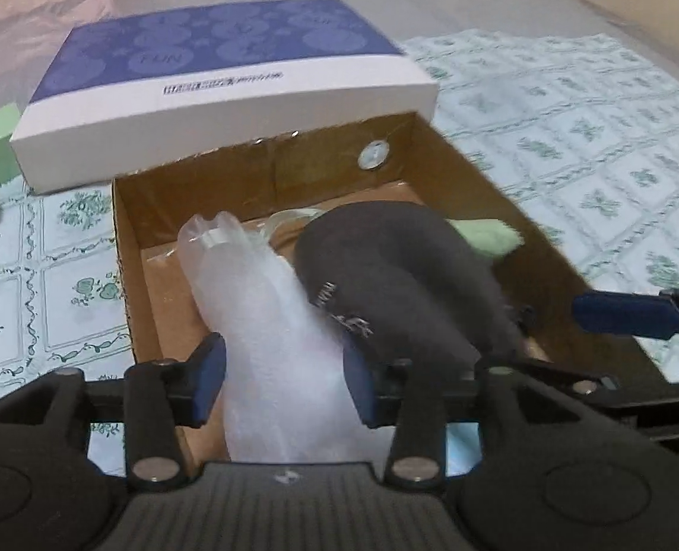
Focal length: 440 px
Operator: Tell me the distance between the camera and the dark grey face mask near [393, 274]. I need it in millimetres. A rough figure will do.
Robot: ~205 mm.
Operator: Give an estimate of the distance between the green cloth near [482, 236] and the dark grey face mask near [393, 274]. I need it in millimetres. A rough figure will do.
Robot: ~69 mm.
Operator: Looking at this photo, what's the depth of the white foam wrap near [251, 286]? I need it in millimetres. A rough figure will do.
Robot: ~209 mm.
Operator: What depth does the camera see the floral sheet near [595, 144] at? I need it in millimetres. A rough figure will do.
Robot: ~410 mm.
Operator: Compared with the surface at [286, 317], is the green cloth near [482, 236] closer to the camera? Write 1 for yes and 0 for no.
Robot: 0
